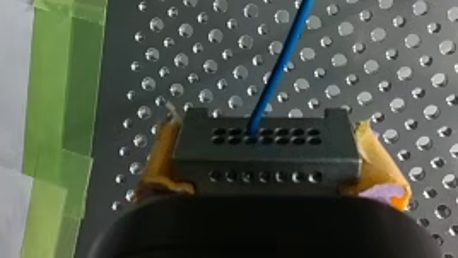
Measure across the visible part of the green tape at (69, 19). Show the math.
True size ~ 4.9 cm
Opposite edges: (31, 55), (99, 61)
Size in pixels = sqrt((99 - 31)**2 + (61 - 55)**2) = 68 px
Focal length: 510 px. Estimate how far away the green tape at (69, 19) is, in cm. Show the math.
Distance from the camera = focal length * true size / size in pixels = 510 * 4.9 / 68 = 36.8 cm
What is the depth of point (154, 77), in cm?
34.0
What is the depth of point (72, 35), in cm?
34.5
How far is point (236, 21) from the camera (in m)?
0.326
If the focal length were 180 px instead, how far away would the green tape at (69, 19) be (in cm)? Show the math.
Distance from the camera = focal length * true size / size in pixels = 180 * 4.9 / 68 = 13.0 cm
